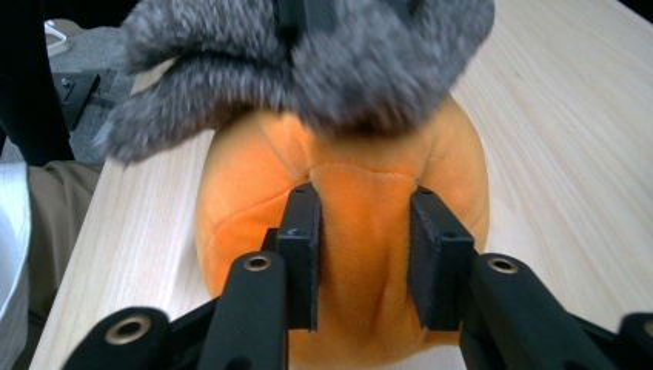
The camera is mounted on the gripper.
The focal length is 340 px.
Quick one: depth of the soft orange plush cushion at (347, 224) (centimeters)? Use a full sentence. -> The soft orange plush cushion at (347, 224) is at a depth of 8.7 centimeters.
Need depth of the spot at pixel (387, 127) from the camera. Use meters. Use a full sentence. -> Seen from the camera, the spot at pixel (387, 127) lies at a depth of 0.108 meters.
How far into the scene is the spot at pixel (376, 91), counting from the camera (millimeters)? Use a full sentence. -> The z-distance from the camera to the spot at pixel (376, 91) is 101 millimeters.
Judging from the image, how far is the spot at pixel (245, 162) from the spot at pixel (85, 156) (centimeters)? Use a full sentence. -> The distance of the spot at pixel (245, 162) from the spot at pixel (85, 156) is about 119.6 centimeters.
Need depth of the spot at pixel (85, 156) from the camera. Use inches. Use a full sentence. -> The depth of the spot at pixel (85, 156) is 40.8 inches.
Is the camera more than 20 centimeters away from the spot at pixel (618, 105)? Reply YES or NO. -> YES.
